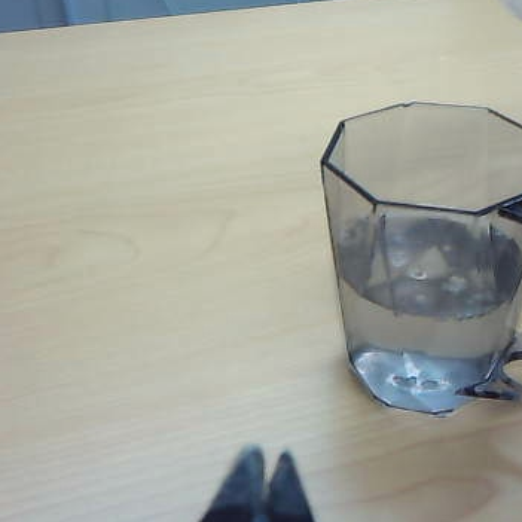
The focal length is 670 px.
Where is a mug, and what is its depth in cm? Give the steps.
Pixel: (442, 191)
Edge pixels: (462, 105), (504, 397)
Span in the image = √((504 − 462)² + (397 − 105)²) = 295 px
Actual span ≈ 11.4 cm
Distance from the camera = focal length × actual span / span in the image = 670 × 11.4 / 295 = 25.9 cm
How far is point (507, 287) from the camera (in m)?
0.233
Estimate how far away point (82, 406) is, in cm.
27.3
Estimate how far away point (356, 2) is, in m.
0.715
